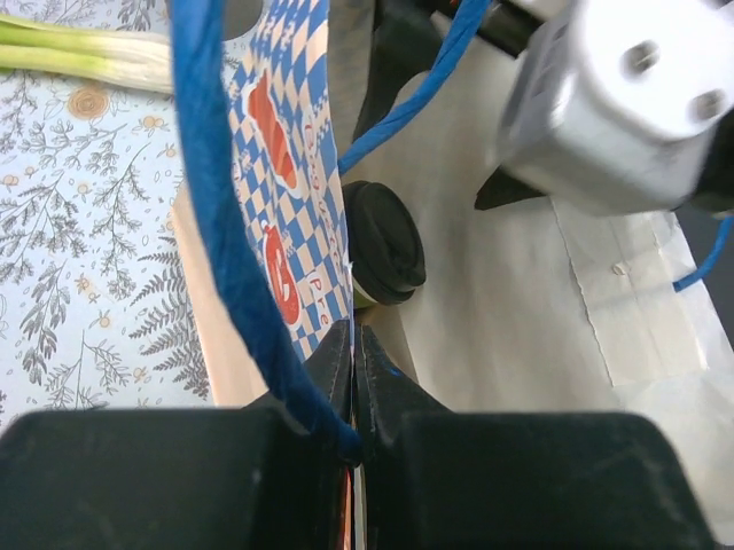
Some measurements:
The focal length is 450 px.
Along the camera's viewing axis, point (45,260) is 412 mm out.
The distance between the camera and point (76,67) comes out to 440 mm.
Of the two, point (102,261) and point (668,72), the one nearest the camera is point (668,72).
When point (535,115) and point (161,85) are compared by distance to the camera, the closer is point (535,115).
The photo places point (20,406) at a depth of 379 mm.
